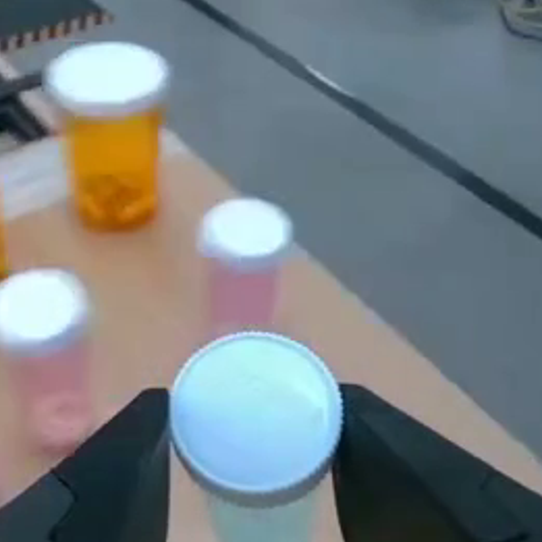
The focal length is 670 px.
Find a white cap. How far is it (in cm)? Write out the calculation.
Pixel: (254, 393)
Edge pixels: (256, 333), (256, 505)
Size in the image = 505 - 333 = 172 px
Real size ≈ 2.6 cm
Distance from the camera = focal length × real size / size in the image = 670 × 2.6 / 172 = 10.1 cm
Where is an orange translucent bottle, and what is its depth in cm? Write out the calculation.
Pixel: (106, 79)
Edge pixels: (98, 44), (143, 223)
Size in the image = √((143 - 98)² + (223 - 44)²) = 185 px
Real size ≈ 7.5 cm
Distance from the camera = focal length × real size / size in the image = 670 × 7.5 / 185 = 27.2 cm
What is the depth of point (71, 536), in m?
0.061
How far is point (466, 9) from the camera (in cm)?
263.5
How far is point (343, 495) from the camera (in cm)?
9.4
